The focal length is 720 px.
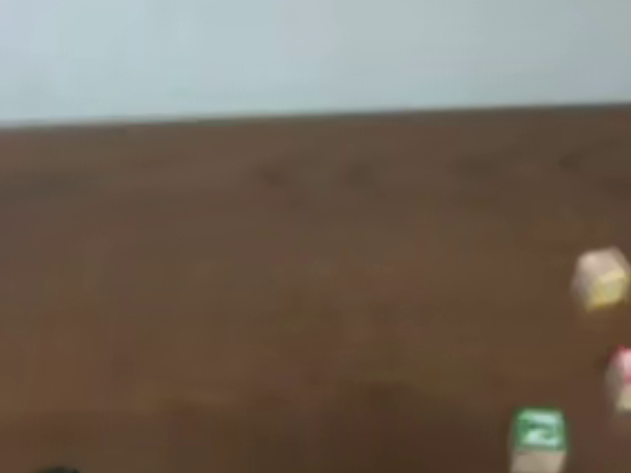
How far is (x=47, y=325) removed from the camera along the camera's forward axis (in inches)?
22.20

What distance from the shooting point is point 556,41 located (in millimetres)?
730

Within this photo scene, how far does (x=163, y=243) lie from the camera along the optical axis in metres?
0.622

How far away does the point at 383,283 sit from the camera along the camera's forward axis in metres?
0.570

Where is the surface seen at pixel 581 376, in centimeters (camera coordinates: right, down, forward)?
(18.9, 9.9, 49.0)

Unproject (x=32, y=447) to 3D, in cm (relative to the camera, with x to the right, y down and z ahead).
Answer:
(-17.9, 13.6, 48.7)

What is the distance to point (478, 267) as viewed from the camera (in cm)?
57.5

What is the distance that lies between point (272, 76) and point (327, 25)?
80 mm

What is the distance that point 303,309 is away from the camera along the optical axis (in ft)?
1.824

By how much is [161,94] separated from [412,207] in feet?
1.006

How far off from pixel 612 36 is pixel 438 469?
0.508m

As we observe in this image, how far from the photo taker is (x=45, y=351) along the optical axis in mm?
544

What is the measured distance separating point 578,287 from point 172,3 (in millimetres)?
464

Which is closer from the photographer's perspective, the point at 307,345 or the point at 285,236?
the point at 307,345

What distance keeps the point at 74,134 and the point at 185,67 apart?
0.126 meters

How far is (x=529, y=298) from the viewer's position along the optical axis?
1.793ft

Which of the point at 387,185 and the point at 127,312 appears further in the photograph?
the point at 387,185

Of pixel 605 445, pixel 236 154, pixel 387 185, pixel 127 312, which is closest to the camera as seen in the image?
pixel 605 445

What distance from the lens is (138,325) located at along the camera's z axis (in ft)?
1.827

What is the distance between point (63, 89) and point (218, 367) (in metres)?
0.398

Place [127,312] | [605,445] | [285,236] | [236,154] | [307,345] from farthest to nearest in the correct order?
[236,154]
[285,236]
[127,312]
[307,345]
[605,445]

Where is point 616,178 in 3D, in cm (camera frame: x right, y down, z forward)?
(28.3, -5.4, 64.8)

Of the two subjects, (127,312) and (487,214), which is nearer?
(127,312)
